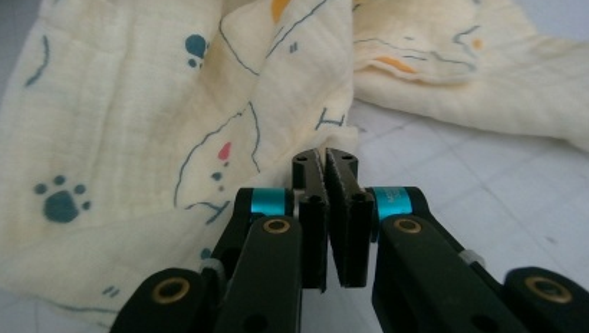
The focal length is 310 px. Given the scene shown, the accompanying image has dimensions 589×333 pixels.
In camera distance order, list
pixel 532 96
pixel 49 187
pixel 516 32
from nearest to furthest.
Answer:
pixel 49 187
pixel 532 96
pixel 516 32

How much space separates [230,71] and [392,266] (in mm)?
107

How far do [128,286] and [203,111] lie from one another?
71mm

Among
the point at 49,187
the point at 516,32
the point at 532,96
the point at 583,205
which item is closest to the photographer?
the point at 49,187

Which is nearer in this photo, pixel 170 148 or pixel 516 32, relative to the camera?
pixel 170 148

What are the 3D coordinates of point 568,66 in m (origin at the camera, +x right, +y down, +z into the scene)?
(0.141, -0.051, 0.162)

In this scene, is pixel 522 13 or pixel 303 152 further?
pixel 522 13

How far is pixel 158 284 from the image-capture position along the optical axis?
5.5cm

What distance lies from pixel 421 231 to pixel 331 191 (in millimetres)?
31

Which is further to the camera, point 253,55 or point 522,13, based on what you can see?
point 522,13

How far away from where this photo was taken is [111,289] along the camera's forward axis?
90 millimetres

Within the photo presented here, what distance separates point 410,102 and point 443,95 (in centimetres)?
1.6

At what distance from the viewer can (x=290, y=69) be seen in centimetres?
11.8

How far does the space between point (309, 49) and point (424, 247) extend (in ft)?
0.27

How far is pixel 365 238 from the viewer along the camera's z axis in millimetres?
77

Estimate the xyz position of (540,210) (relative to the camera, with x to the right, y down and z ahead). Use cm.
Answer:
(9.5, 1.7, 12.1)

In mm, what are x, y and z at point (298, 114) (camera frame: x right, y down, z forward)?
(1, -20, 119)

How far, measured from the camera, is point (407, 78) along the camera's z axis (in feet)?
0.48

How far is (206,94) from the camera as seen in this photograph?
133 mm

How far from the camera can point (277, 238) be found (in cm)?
6.4

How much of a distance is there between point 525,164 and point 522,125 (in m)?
0.02

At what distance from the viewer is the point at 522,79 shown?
0.513 feet

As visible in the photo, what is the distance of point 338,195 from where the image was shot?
0.08 meters
